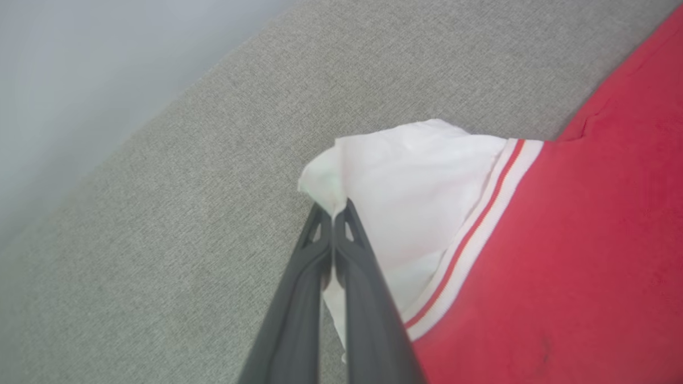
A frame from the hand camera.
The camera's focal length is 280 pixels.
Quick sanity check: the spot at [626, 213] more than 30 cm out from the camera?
nope
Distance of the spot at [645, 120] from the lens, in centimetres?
The spot at [645, 120] sits about 17.2 cm away.
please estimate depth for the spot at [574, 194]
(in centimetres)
The camera is 16.6 cm from the spot at [574, 194].
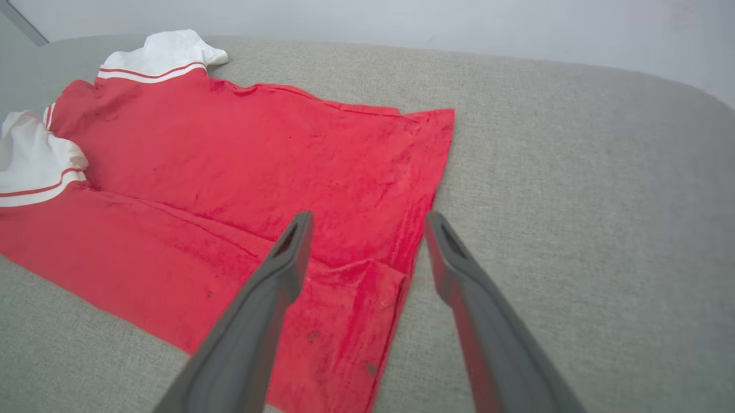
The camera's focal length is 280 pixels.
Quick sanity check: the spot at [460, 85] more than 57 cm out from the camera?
nope
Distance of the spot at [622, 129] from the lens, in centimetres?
The spot at [622, 129] sits about 23.7 cm away.
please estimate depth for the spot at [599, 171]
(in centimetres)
The camera is 21.6 cm from the spot at [599, 171].
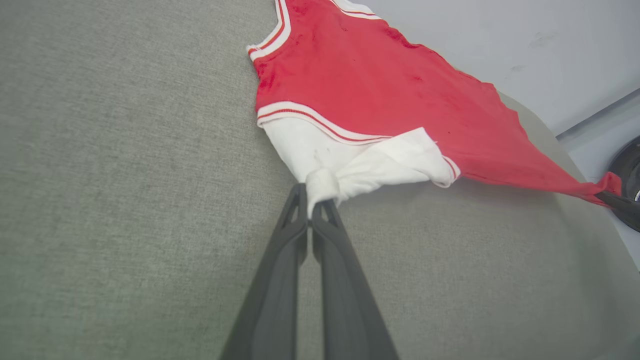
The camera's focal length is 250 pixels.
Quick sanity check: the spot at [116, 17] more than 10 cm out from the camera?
yep
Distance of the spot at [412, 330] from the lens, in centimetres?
The spot at [412, 330] sits about 17.9 cm away.
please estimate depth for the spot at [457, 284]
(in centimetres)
The camera is 21.0 cm from the spot at [457, 284].
